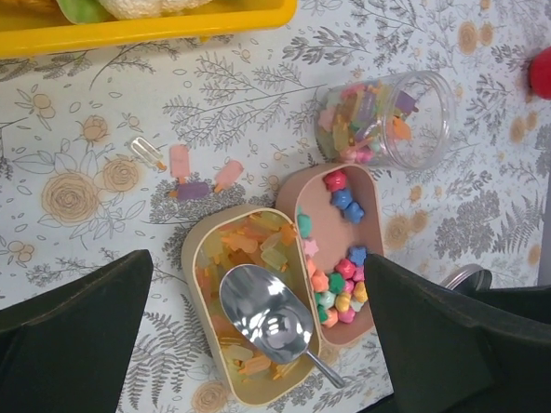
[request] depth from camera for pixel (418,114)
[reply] 328 millimetres.
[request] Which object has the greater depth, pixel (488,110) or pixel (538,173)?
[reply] Pixel (538,173).
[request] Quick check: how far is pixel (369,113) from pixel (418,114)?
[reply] 46 millimetres.
